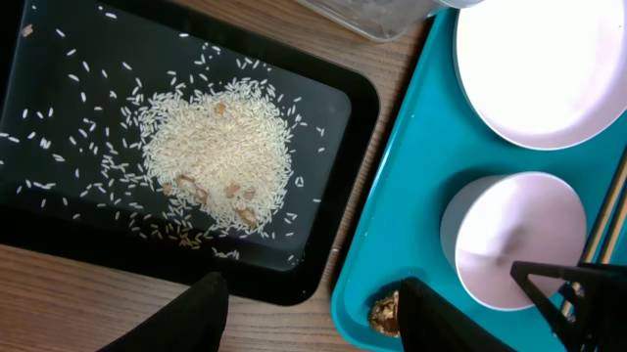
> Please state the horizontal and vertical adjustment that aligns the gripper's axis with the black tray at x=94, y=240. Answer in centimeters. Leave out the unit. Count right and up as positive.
(-17.0, -8.0)
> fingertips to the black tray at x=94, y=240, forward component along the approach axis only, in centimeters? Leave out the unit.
12.7
